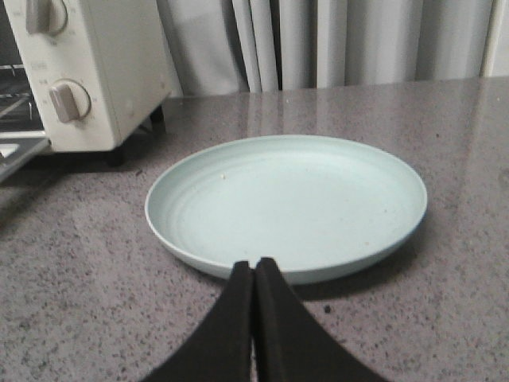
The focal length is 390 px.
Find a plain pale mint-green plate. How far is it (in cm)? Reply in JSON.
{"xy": [322, 204], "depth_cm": 30.8}
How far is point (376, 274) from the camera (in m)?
0.238
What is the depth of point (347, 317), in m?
0.211
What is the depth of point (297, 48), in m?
0.619
